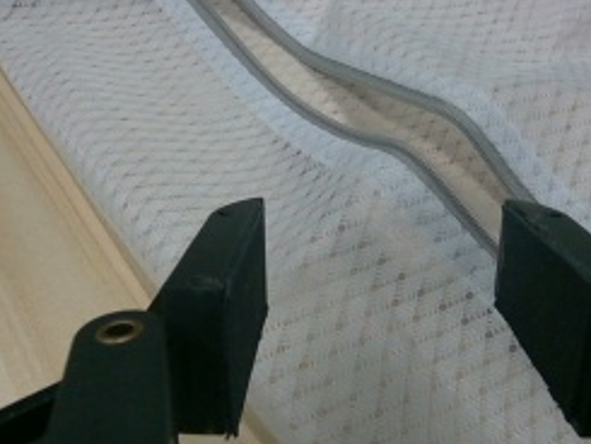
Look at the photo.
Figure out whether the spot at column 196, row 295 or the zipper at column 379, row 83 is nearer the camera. the spot at column 196, row 295
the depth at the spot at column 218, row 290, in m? 0.071 m
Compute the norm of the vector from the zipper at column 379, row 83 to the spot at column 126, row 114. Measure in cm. 8.9 cm
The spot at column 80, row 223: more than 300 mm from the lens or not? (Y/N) N
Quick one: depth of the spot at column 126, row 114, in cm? 18.7 cm
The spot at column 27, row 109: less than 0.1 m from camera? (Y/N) N
